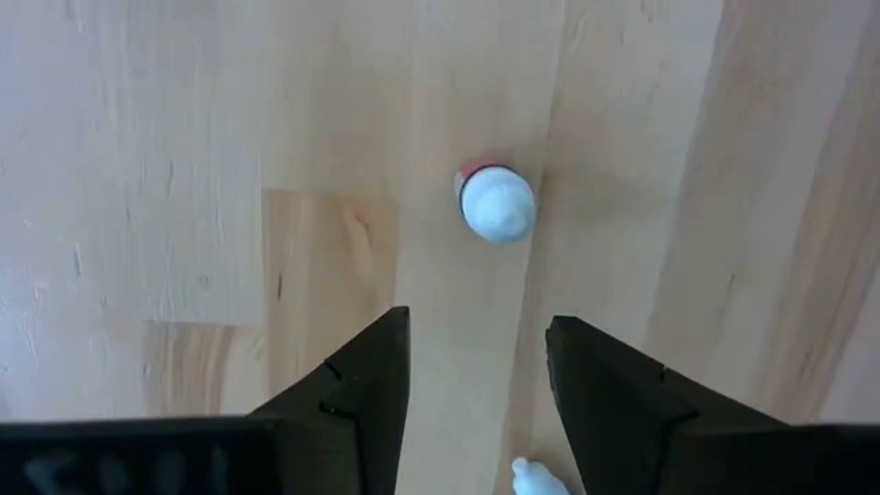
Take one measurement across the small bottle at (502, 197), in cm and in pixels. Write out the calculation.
Real span ~ 1.8 cm
Endpoints: (461, 211), (530, 188)
Span in the image = sqrt((530 - 461)**2 + (211 - 188)**2) = 73 px
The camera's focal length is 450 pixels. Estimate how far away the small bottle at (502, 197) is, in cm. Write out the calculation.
Depth = focal length * real span / span in the image = 450 * 1.8 / 73 = 11.1 cm
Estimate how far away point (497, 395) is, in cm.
16.4
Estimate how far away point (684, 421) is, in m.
0.059
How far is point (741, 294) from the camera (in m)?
0.156
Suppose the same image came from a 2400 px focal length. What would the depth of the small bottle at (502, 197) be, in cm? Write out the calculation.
Depth = focal length * real span / span in the image = 2400 * 1.8 / 73 = 59.2 cm
